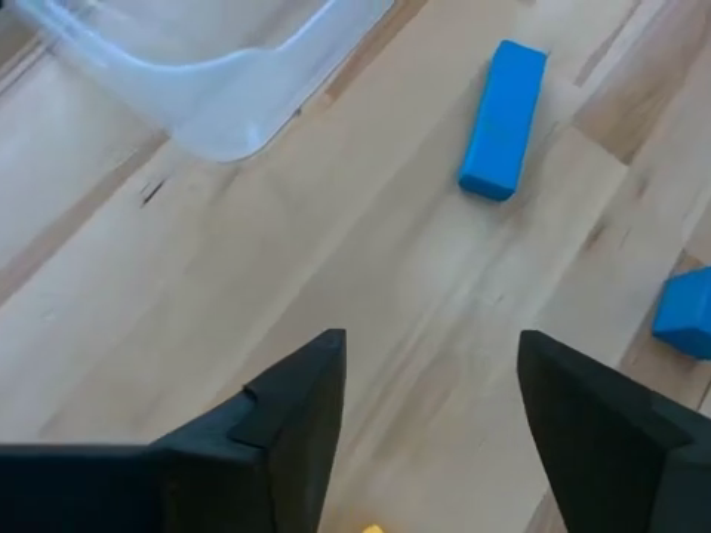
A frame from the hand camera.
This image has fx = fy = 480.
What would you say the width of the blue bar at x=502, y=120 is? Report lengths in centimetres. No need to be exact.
3 cm
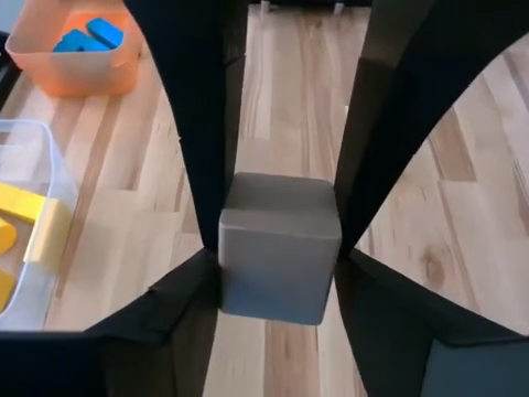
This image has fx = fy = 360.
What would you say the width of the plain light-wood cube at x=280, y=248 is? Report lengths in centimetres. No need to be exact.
3 cm
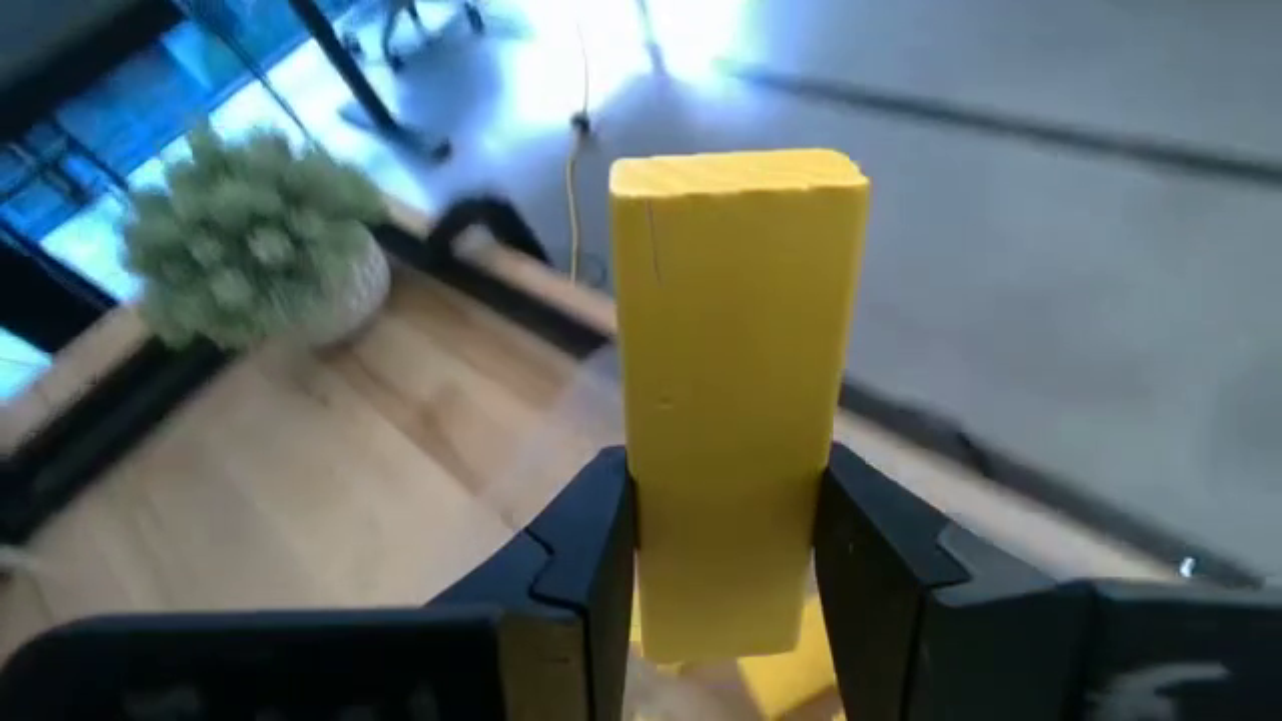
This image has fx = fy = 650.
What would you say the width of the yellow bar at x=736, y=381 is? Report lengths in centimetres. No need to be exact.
3 cm
